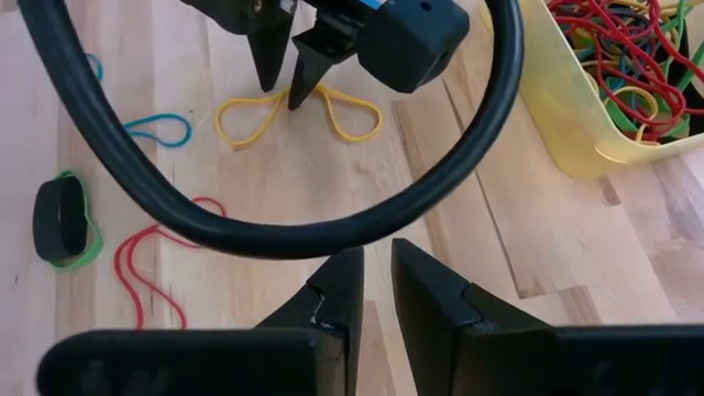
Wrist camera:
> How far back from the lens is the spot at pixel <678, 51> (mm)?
About 234 mm.
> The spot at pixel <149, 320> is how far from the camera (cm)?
About 22.6 cm.
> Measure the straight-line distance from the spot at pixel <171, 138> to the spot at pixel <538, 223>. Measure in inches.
About 10.5 in.
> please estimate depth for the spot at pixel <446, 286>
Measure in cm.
About 7.5 cm.
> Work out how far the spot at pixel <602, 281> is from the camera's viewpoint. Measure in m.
About 0.221 m.
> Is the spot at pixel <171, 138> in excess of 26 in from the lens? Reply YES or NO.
NO.
